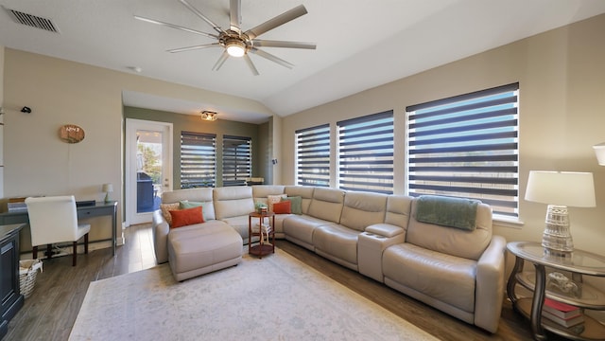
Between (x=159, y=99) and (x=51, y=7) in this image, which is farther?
(x=159, y=99)

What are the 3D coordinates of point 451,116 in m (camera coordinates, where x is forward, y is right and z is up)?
(2.91, 2.01, 0.73)

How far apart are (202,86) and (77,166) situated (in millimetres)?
2513

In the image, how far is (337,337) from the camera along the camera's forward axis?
1.81 m

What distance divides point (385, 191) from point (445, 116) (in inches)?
57.3

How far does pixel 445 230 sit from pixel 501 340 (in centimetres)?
106

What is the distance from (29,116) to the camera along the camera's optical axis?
322 cm

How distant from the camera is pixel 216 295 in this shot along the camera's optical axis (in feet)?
7.80

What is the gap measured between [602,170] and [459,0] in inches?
80.3

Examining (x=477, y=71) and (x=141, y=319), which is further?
(x=477, y=71)

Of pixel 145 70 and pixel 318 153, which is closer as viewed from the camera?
pixel 145 70

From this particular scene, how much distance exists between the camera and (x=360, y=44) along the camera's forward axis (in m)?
2.96

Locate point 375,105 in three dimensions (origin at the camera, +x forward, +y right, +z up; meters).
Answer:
(3.78, 1.28, 1.13)

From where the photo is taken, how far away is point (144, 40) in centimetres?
285

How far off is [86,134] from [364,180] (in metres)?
4.84

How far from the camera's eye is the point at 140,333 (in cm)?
183

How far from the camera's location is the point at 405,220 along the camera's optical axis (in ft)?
9.82

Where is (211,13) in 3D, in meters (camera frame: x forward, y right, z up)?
(2.33, -0.99, 1.69)

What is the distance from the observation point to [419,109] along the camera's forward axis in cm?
322

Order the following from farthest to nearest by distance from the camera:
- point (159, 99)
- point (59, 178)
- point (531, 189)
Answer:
point (159, 99) → point (59, 178) → point (531, 189)

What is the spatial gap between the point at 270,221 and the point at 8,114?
4.14 m

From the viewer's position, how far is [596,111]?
1966 mm

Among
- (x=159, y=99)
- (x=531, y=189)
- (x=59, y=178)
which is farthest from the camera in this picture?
(x=159, y=99)
